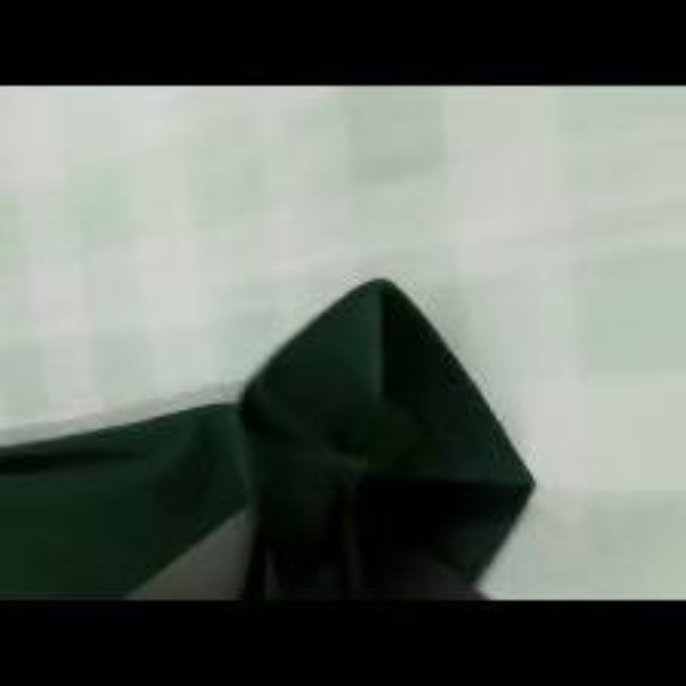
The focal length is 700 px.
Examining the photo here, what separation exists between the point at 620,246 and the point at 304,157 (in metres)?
0.121

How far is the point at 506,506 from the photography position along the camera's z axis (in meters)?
0.251

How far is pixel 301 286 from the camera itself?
0.286 metres

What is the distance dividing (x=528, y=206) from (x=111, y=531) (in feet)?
0.766

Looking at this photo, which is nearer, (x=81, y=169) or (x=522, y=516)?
(x=522, y=516)

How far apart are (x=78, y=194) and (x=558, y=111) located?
0.227m

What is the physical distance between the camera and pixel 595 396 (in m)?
0.232

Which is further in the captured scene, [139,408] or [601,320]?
[139,408]

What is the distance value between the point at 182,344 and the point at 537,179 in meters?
0.170

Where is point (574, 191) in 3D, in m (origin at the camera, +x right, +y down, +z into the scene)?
(0.088, -0.061, 0.224)

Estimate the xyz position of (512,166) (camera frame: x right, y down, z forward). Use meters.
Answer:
(0.071, -0.071, 0.232)

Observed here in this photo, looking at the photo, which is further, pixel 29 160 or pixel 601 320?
pixel 29 160

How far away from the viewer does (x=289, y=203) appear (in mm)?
282

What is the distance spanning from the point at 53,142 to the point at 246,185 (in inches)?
4.70

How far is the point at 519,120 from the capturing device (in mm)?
228

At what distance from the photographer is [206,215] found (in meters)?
0.305

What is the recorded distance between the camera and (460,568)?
0.848 feet

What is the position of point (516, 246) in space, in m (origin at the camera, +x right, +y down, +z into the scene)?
(0.074, -0.046, 0.237)

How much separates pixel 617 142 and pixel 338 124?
9.8 centimetres

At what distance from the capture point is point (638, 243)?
0.217 metres

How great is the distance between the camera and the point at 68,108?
33.6cm
